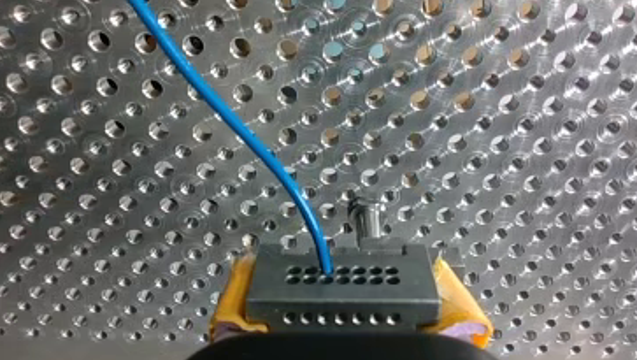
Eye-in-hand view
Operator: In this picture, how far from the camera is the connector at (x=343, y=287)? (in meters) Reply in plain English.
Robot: I'd estimate 0.123 m.
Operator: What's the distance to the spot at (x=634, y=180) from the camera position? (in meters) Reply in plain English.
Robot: That's 0.256 m.
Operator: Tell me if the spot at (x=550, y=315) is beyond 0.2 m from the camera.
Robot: yes
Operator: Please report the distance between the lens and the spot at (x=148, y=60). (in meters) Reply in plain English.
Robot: It's roughly 0.237 m from the lens.
